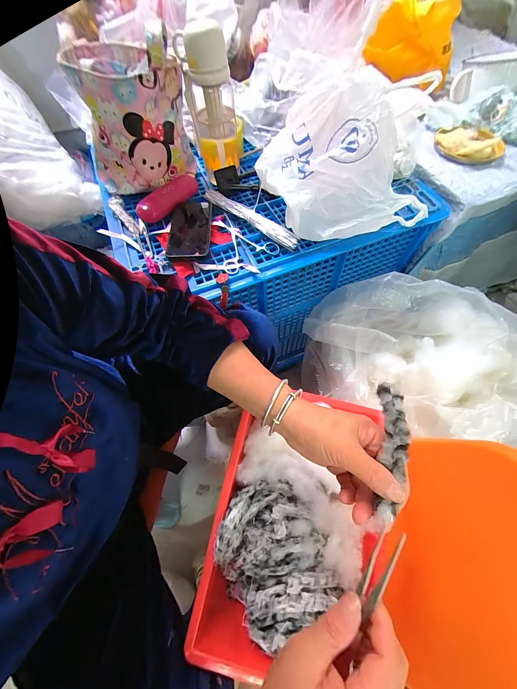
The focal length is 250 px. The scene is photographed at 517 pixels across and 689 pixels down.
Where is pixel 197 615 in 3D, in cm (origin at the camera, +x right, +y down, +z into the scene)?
(-7.8, 35.0, 32.6)

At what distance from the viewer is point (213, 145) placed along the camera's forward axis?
1.740 ft

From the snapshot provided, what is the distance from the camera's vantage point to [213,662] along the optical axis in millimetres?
307

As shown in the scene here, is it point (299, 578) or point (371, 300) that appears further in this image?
point (371, 300)

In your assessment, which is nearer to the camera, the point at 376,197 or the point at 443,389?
the point at 376,197

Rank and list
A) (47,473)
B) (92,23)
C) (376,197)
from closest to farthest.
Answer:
(47,473) → (376,197) → (92,23)

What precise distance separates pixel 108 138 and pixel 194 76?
0.186 metres

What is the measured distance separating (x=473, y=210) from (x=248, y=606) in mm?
802

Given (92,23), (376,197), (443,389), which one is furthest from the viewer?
(92,23)

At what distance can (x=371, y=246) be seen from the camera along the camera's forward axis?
20.32 inches

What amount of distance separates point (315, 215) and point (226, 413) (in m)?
0.562

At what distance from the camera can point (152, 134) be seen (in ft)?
1.510

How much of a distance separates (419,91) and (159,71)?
1.435 ft

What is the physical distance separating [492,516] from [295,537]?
253 mm

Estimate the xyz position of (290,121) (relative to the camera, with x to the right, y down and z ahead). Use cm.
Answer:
(5.9, -41.0, 46.4)

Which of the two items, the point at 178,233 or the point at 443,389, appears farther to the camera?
the point at 178,233

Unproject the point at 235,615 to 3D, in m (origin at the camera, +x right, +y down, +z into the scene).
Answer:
(-0.033, 0.395, 0.367)

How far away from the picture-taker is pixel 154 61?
0.403 meters

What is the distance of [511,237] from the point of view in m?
0.679

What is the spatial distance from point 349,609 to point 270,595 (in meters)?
0.189

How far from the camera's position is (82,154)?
861mm

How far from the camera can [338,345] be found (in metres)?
0.553

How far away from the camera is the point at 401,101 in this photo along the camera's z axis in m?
0.439
